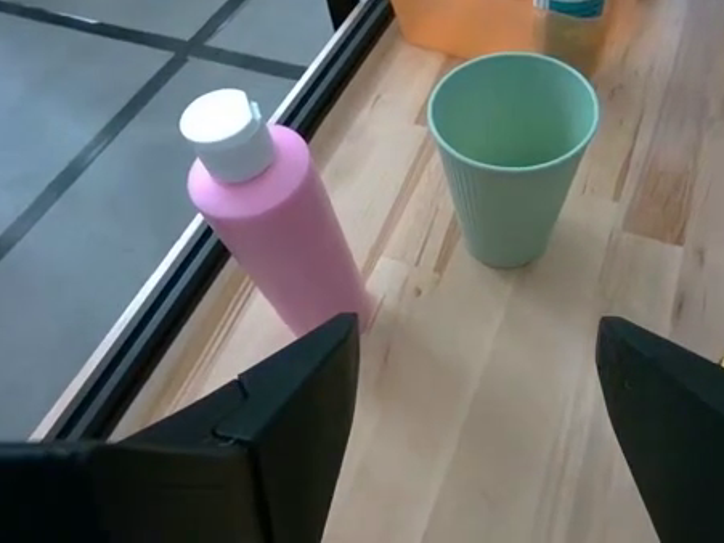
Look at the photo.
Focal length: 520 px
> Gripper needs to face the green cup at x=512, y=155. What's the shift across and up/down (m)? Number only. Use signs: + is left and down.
-0.037, -0.006
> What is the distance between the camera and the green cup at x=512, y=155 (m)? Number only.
0.319
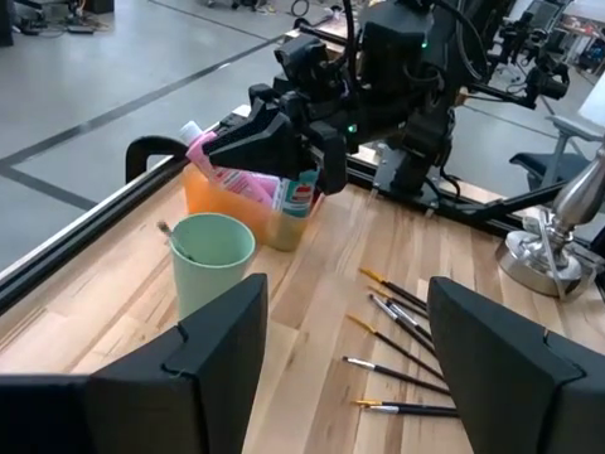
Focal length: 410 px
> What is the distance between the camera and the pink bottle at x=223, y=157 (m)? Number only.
0.362
